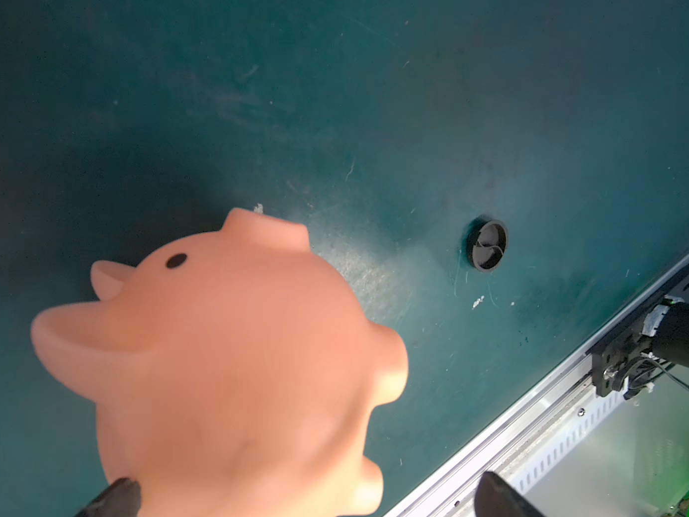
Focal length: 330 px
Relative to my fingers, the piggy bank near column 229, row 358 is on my left.
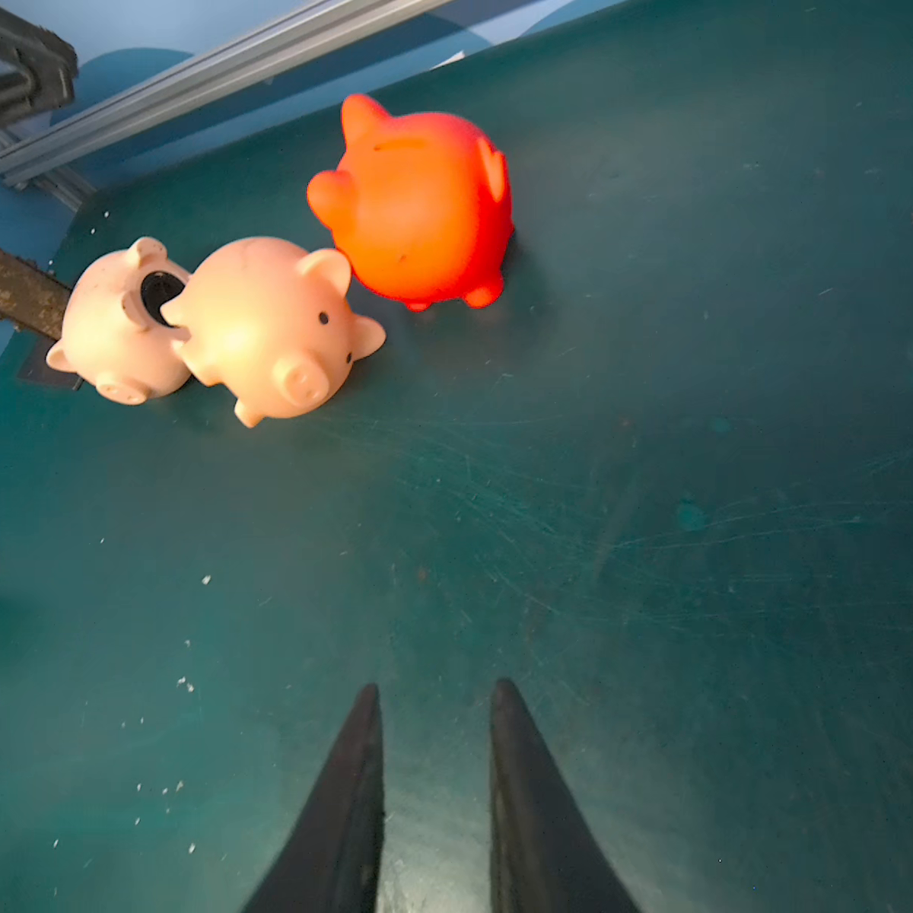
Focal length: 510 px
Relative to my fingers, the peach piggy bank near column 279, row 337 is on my left.
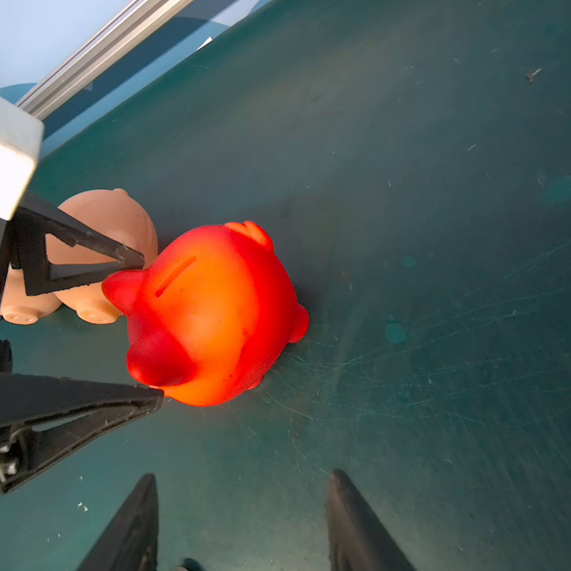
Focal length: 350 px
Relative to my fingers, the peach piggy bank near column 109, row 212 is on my left.
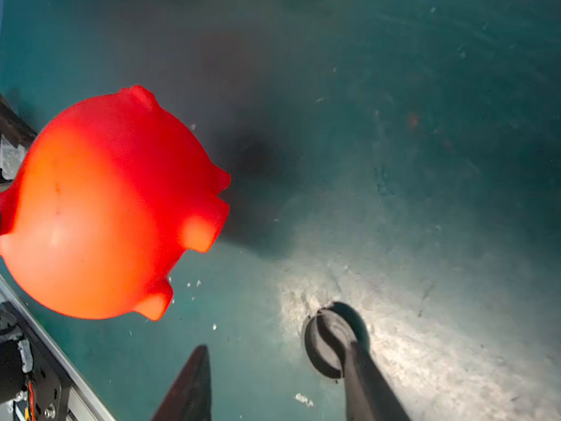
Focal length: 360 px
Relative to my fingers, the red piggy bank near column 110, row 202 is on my left.
